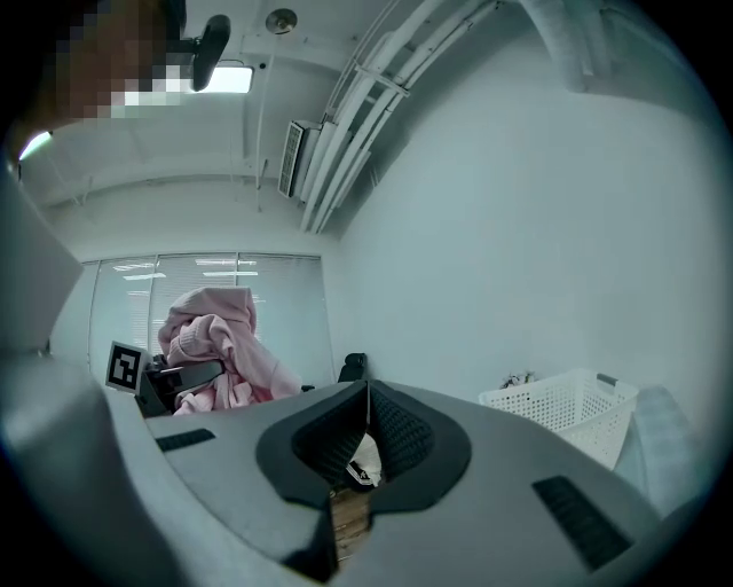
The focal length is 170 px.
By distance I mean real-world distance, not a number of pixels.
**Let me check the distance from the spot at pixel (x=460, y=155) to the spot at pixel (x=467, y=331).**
107.4 cm

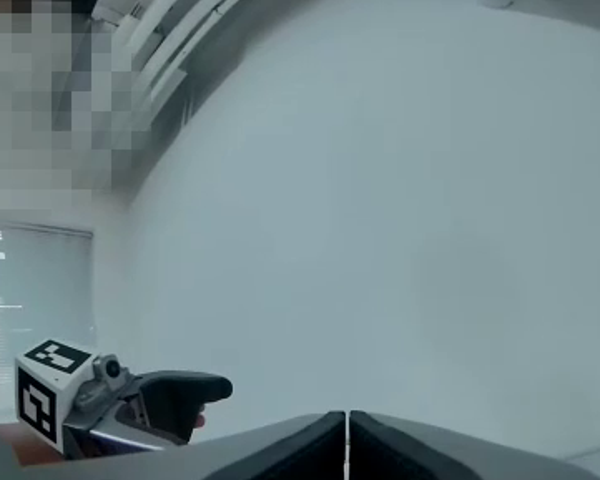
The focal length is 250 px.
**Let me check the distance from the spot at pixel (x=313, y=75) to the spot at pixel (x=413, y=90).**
43.8 cm

